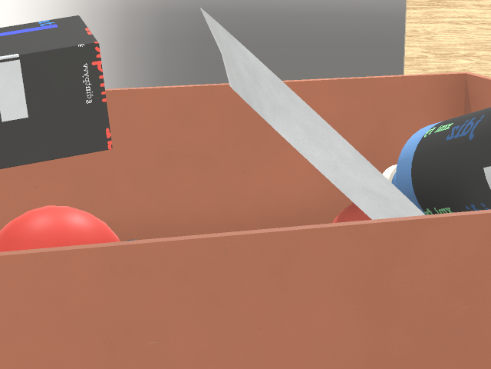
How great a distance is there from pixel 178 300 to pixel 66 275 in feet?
0.17

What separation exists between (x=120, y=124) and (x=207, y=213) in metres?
0.09

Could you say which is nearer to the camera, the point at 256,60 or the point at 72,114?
the point at 256,60

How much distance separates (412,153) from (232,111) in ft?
0.79

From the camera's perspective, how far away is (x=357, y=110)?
1.10 metres

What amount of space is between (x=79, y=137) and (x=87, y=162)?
12.7 cm

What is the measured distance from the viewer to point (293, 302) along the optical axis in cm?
66.2

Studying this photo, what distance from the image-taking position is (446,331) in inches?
27.36

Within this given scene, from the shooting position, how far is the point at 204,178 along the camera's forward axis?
1.07m

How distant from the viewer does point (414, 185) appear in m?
0.84

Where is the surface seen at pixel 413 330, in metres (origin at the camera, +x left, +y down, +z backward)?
(-0.075, 0.065, -0.688)

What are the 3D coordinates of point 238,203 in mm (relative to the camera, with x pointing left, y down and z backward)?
(5, 13, -1080)

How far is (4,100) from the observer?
0.89 metres

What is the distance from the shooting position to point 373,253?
0.67 meters

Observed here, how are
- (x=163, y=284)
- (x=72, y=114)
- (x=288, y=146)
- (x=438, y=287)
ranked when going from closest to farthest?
1. (x=163, y=284)
2. (x=438, y=287)
3. (x=72, y=114)
4. (x=288, y=146)

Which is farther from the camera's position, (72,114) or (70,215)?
(72,114)

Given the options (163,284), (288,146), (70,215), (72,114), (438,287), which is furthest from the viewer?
(288,146)

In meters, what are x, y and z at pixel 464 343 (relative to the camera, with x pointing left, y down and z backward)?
(-0.099, 0.072, -0.700)

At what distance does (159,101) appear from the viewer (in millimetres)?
1042

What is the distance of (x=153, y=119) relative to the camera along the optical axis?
3.422ft

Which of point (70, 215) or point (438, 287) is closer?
point (438, 287)

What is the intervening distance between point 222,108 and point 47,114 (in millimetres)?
194
